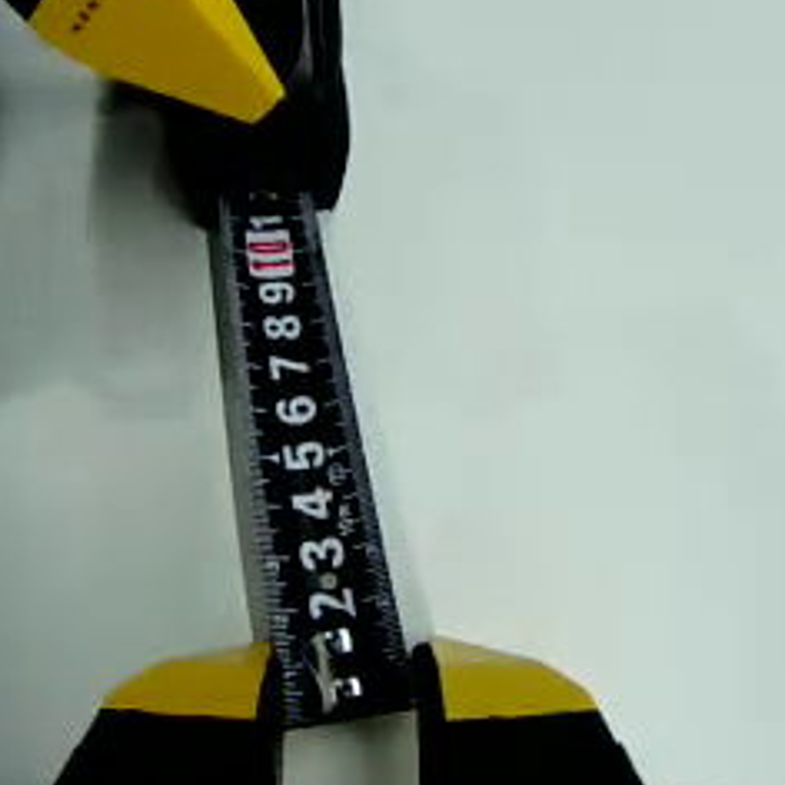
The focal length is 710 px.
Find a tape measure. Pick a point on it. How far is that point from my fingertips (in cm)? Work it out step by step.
Where the fingertips would meet: at (350, 638), depth ~ 12.5 cm
Tape measure: at (314, 537), depth ~ 12.4 cm
Ahead = object depth - fingertip depth = 12.4 - 12.5 = -0.1 cm
Right of the fingertips ~ -0.7 cm
Down from the fingertips ~ -2.2 cm
Distance = sqrt(ahead**2 + right**2 + down**2) = sqrt((-0.1)**2 + (-0.7)**2 + (-2.2)**2) = 2.3 cm
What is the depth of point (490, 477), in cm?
14.5
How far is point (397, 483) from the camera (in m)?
0.145
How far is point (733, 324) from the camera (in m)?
0.161
